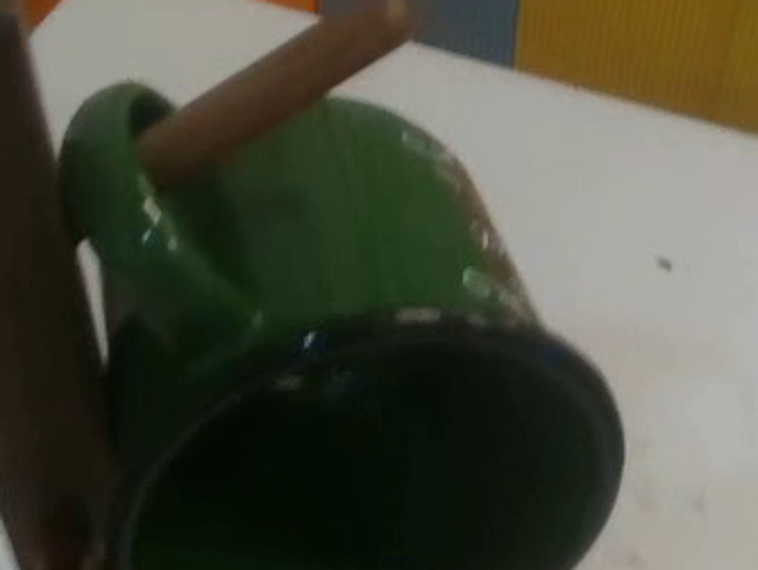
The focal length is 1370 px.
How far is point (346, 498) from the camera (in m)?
0.29
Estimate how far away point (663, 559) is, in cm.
51.2
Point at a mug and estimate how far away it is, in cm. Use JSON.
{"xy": [366, 450], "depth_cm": 29.5}
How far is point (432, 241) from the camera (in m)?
0.23
